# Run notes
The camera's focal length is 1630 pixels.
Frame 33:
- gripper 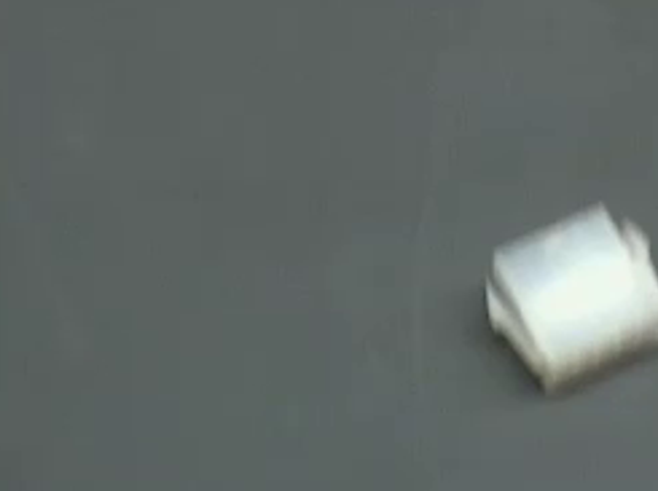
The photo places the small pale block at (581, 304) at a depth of 29.0 cm.
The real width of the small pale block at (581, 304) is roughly 3.1 cm.
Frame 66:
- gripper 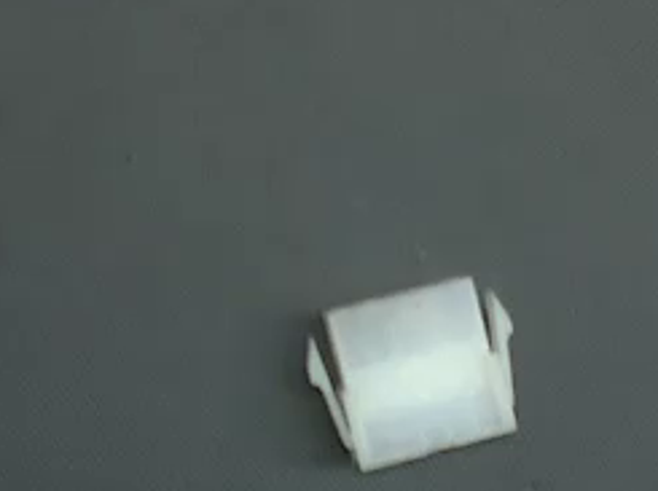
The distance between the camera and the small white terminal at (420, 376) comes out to 24.1 cm.
